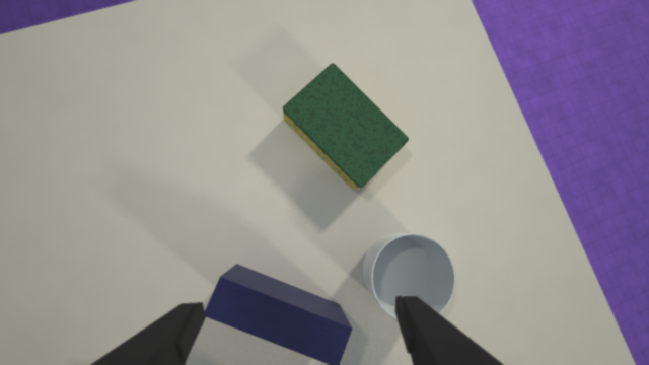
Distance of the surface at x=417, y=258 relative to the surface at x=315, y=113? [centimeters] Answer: 16
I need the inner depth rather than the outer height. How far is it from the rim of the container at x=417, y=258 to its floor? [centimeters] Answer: 4
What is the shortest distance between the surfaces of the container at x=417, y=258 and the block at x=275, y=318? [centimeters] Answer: 3
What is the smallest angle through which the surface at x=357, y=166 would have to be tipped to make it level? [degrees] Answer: 0
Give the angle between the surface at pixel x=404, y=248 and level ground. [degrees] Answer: 0
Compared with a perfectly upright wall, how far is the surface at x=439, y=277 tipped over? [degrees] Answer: 4
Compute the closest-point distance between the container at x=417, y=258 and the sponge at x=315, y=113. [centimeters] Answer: 5
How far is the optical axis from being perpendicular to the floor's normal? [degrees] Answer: 81
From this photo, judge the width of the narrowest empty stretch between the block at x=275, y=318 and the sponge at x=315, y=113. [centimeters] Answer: 10
